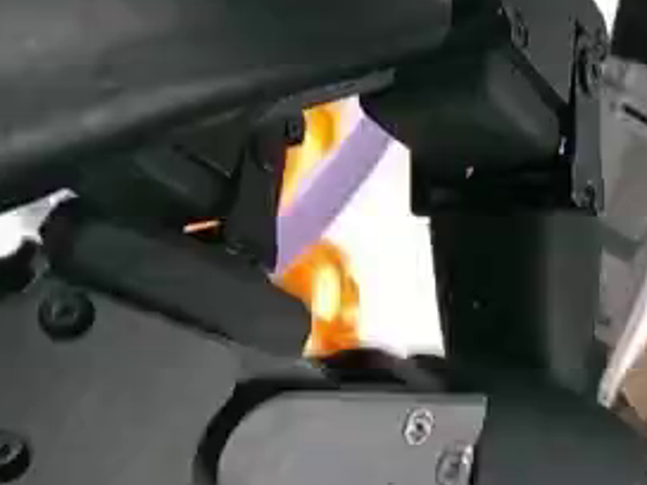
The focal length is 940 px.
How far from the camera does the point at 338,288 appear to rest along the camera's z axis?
0.473 metres

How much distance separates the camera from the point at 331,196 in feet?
1.400

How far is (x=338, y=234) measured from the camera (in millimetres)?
500

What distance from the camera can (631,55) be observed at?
85.7cm

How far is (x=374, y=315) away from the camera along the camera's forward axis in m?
0.601
